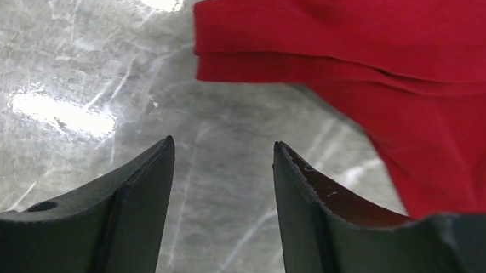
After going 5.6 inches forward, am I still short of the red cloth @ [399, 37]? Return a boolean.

false

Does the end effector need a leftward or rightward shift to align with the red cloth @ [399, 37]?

right

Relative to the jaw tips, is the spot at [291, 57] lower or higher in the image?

higher

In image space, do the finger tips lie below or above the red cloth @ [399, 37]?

below

